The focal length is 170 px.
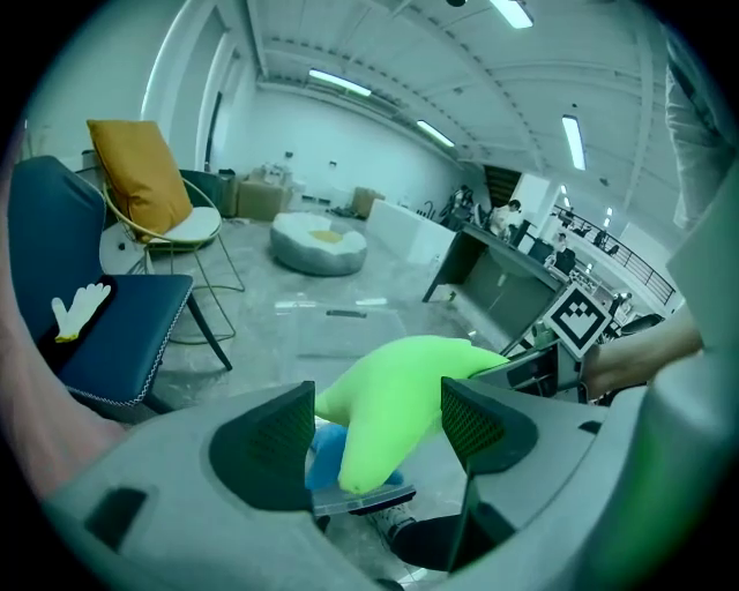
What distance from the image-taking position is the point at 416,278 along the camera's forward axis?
6.261ft

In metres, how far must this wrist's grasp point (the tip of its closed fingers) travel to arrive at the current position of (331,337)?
0.72

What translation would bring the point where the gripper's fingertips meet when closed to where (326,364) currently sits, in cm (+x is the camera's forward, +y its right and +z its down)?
(64.7, -23.7, 25.1)

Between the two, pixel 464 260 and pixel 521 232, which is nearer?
pixel 521 232

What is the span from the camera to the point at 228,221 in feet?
5.27

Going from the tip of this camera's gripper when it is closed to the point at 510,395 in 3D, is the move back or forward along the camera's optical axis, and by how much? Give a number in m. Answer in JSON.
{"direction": "back", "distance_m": 0.060}

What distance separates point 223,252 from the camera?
114.3 centimetres

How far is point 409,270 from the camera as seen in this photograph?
2.04 metres

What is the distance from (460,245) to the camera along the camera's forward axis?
4.038 feet

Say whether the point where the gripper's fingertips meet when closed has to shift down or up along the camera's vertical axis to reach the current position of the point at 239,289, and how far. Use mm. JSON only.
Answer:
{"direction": "up", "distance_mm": 108}

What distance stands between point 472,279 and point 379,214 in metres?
1.97

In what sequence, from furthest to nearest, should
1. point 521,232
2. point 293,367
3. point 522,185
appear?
point 522,185, point 521,232, point 293,367

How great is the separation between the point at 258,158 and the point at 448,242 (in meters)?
4.37

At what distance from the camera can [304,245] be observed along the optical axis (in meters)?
1.17

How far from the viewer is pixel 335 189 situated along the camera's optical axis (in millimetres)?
4023

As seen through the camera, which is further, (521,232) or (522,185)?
(522,185)

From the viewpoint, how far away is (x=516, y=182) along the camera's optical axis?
352.0 cm

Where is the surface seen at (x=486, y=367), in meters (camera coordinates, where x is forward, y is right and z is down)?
(0.196, 0.143, 0.091)

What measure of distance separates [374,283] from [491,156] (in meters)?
5.08

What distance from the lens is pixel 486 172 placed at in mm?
4167

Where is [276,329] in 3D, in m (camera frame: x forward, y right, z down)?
(0.807, -0.504, 0.160)

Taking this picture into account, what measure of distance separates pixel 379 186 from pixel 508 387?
534.8cm

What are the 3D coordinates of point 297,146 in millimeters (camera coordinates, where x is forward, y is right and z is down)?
(3060, -1812, -3503)

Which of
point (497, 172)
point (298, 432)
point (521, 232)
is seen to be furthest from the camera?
point (497, 172)

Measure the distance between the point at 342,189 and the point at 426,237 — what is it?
10.489 feet

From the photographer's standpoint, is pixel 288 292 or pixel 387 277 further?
pixel 387 277

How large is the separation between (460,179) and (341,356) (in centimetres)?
684.6
